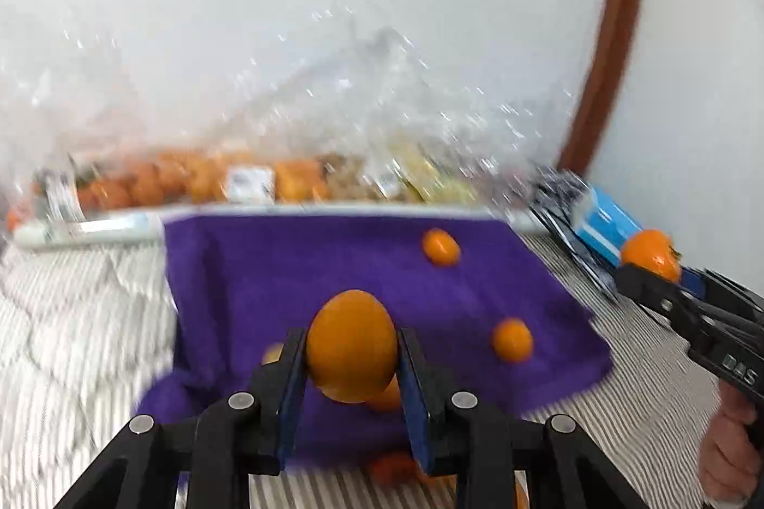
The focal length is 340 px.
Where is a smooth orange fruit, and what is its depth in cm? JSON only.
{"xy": [352, 345], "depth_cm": 10.1}
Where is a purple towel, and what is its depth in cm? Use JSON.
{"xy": [302, 277], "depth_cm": 28.4}
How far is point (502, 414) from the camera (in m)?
0.069
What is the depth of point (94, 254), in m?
0.260
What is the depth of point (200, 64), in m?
0.312
